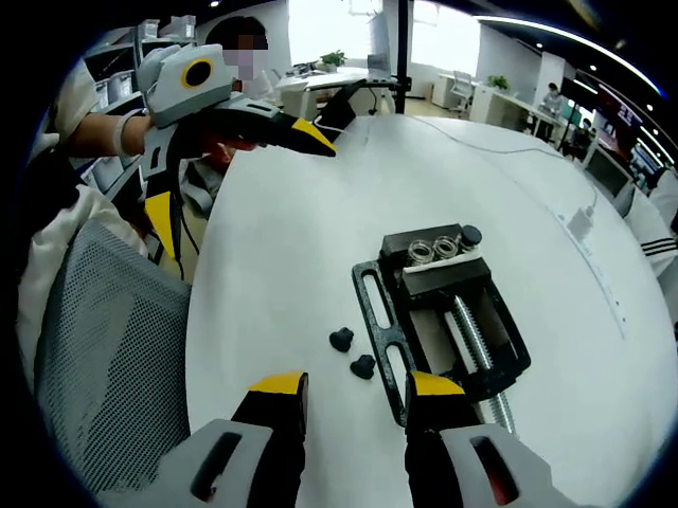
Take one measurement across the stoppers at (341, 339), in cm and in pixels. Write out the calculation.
Physical size ~ 2.1 cm
Edges: (333, 348), (351, 330)
Apparent size = sqrt((351 - 333)**2 + (348 - 330)**2) = 25 px
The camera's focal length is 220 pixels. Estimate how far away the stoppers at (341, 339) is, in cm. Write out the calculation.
Distance = focal length * physical size / apparent size = 220 * 2.1 / 25 = 18.5 cm
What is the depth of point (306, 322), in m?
0.190
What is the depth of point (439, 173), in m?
0.335
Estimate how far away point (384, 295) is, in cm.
19.8
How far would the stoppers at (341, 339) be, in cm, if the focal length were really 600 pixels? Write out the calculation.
Distance = focal length * physical size / apparent size = 600 * 2.1 / 25 = 50.4 cm
